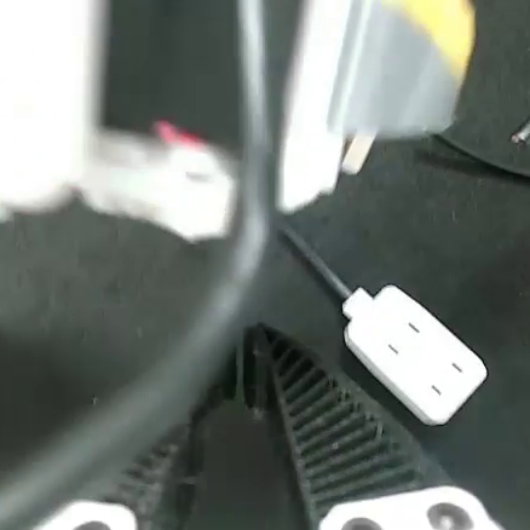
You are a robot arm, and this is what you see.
[request] Depth reading at the white outlet socket near (416,355)? Use inches.
[reply] The camera is 8.3 inches from the white outlet socket near (416,355).
[request] will need to grip the white outlet socket near (416,355), how wide is it
Use inches.
[reply] I'd say 1.3 inches.
[request] What's the physical length of the white outlet socket near (416,355)? Use inches.
[reply] My estimate is 2.3 inches.
